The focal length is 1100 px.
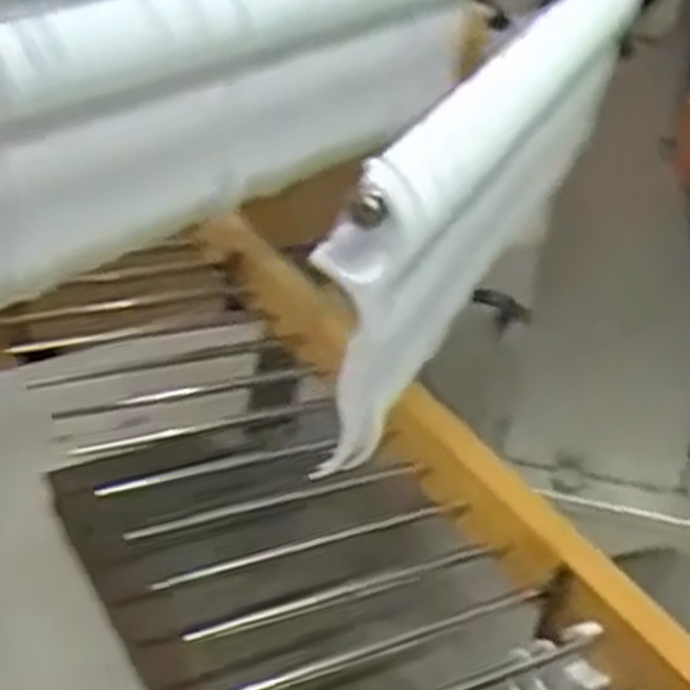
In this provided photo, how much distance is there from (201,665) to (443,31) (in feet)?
0.951

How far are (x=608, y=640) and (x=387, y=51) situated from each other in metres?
0.225

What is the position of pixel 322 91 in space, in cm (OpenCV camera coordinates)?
(-0.7, -8.0, 36.1)

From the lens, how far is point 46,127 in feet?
0.964

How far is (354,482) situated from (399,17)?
7.33 inches

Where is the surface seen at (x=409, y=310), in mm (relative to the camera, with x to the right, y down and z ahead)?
(14, -7, 235)

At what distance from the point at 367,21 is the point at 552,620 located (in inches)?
8.65

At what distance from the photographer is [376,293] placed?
224 millimetres

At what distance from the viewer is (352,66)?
1.238 ft

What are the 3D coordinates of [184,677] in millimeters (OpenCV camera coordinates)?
(-74, 153, 496)

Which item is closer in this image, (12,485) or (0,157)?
(0,157)

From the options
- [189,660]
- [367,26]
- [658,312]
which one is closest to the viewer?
[367,26]

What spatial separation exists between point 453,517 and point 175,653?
153mm

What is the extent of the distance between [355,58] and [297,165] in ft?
0.132

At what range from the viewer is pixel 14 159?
29.3 centimetres

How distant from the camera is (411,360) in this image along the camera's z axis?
0.255 meters

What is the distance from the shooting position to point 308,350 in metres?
0.546

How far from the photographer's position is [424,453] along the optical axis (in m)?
0.474

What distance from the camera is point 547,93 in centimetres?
30.2

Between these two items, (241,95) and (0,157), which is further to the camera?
(241,95)

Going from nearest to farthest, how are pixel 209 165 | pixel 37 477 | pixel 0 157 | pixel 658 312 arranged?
pixel 0 157, pixel 209 165, pixel 658 312, pixel 37 477

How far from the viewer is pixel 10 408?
677mm

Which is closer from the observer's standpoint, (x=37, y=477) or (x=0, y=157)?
(x=0, y=157)
